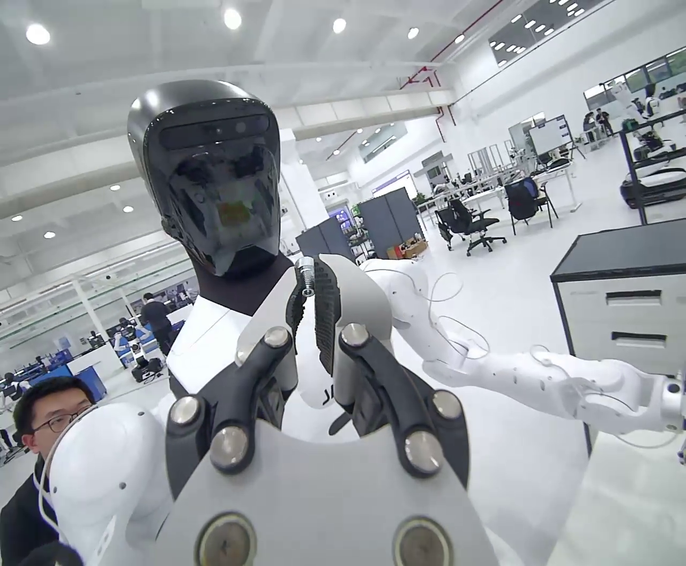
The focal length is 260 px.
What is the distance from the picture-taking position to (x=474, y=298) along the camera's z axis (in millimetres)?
2907

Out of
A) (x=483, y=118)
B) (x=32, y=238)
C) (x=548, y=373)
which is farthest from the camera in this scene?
(x=483, y=118)

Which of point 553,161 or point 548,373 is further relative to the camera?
point 553,161

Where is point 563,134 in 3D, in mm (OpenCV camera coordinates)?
(4297, -2516, 4161)

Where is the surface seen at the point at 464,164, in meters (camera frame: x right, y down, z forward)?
(3.687, -2.902, 6.514)

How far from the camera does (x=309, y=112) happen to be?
5526 mm

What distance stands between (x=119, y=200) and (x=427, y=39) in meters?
7.153

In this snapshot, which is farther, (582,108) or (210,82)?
(582,108)

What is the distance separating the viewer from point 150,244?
225.29 inches

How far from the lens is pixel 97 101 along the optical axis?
3.381 meters

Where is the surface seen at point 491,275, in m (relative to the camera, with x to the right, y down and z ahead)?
(2.167, 0.012, 3.235)

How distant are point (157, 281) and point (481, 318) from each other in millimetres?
6266

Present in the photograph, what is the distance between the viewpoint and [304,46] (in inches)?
160.85

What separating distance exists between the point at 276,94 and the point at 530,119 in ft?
18.138

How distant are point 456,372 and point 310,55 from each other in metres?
5.562

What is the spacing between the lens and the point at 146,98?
10.17 inches

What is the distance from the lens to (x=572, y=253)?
2.572 feet

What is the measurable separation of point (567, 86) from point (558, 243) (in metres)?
4.313

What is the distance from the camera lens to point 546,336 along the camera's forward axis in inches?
72.33

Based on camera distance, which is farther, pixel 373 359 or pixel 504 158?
pixel 504 158

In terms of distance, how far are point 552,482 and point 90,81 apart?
218.71 inches

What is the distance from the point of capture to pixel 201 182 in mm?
285

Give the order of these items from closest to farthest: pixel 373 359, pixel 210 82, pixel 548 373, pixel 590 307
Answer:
pixel 373 359 < pixel 210 82 < pixel 548 373 < pixel 590 307
